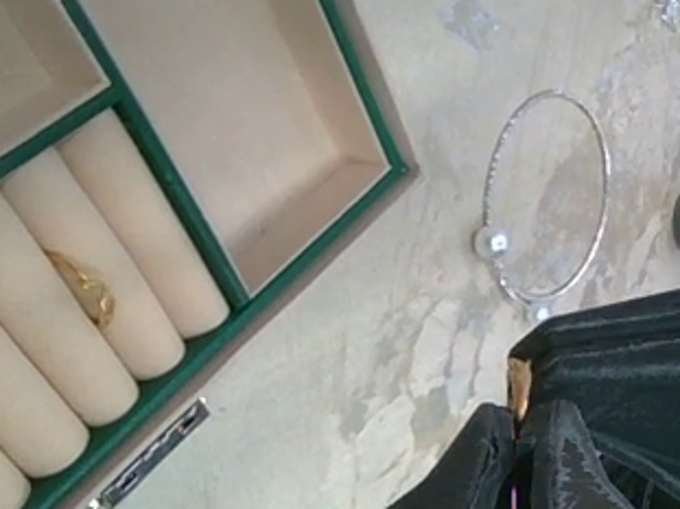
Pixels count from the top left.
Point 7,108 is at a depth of 23 cm.
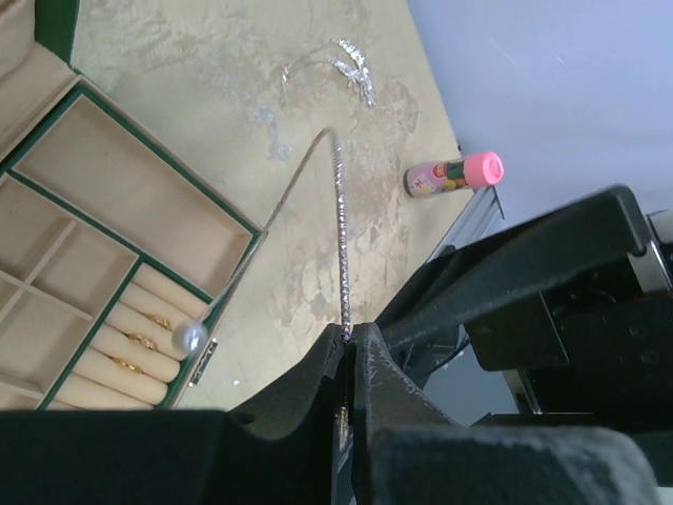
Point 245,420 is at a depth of 7 cm.
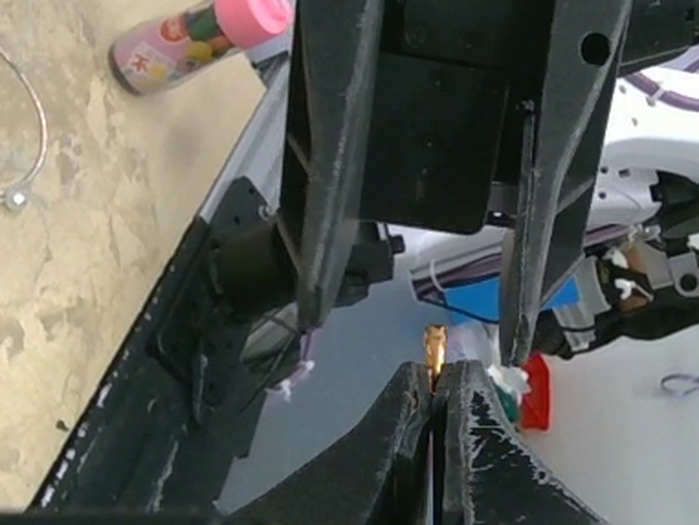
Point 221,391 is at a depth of 58 cm.
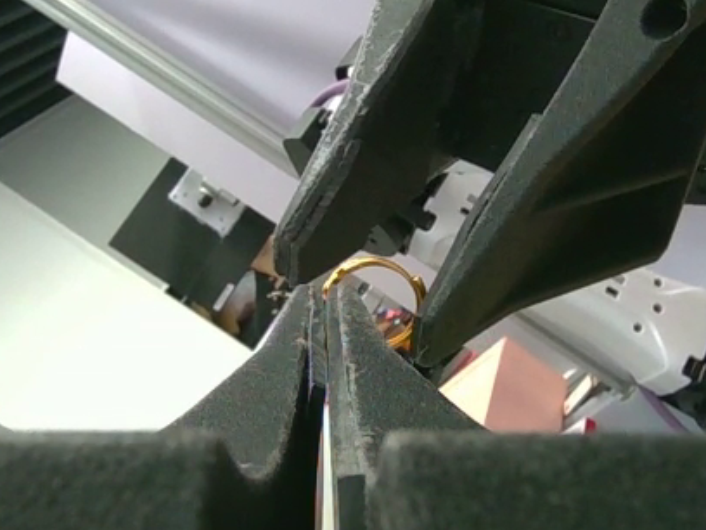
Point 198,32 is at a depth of 84 cm.
